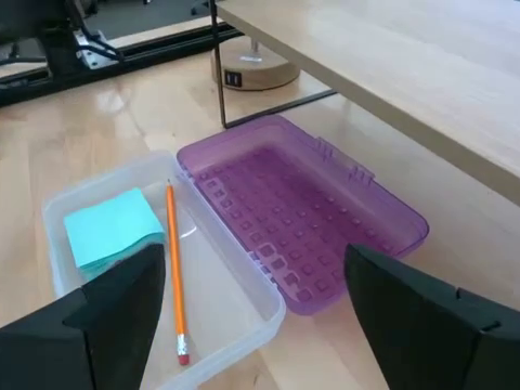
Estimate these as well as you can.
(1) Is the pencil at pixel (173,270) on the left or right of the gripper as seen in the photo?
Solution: To line up with the pencil at pixel (173,270), the gripper must shift left.
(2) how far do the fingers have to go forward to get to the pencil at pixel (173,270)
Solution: Only counting the approach direction, the pencil at pixel (173,270) is forward of the fingertip plane by 15.1 centimetres.
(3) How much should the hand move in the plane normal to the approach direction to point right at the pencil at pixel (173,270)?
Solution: The in-plane displacement from the gripper axis to the pencil at pixel (173,270) amounts to 4.9 centimetres left and 10.1 centimetres down.
